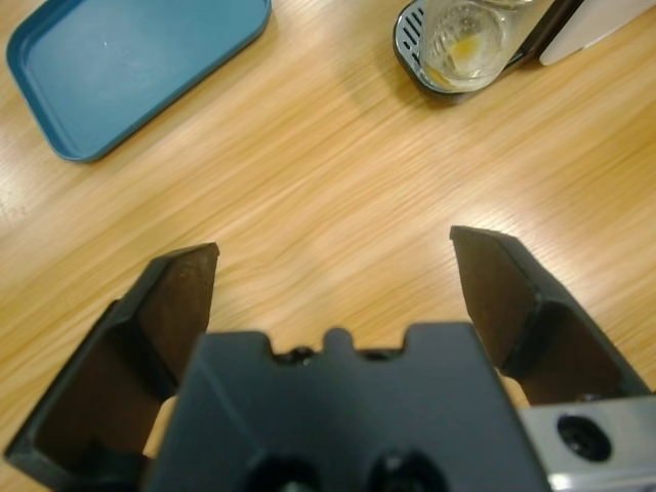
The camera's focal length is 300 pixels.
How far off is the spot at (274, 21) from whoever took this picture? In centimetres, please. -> About 26.5 cm from the camera.
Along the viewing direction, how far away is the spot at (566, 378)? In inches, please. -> Approximately 2.8 in.
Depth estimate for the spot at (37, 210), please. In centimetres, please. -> That's 28.0 cm.
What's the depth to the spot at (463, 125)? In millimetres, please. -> The depth is 249 mm.
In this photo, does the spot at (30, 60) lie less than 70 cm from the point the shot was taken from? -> yes
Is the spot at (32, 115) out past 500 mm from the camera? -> no
